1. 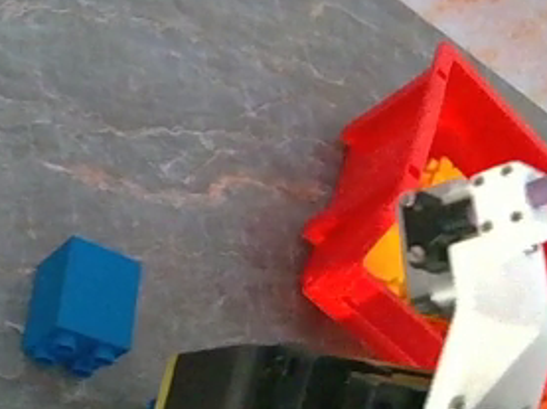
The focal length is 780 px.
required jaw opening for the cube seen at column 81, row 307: 4.1cm
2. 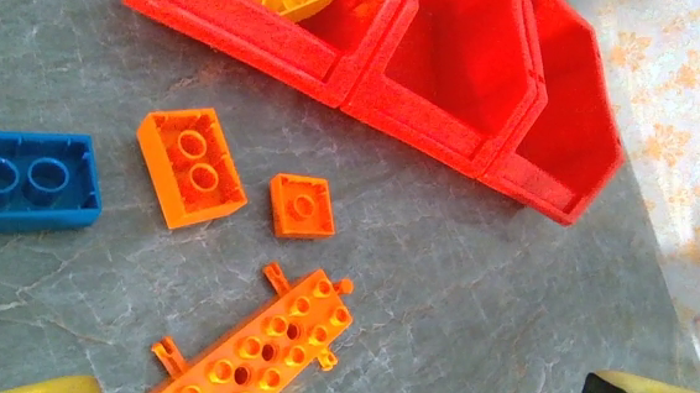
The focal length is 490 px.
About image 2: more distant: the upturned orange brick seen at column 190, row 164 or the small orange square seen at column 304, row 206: The small orange square
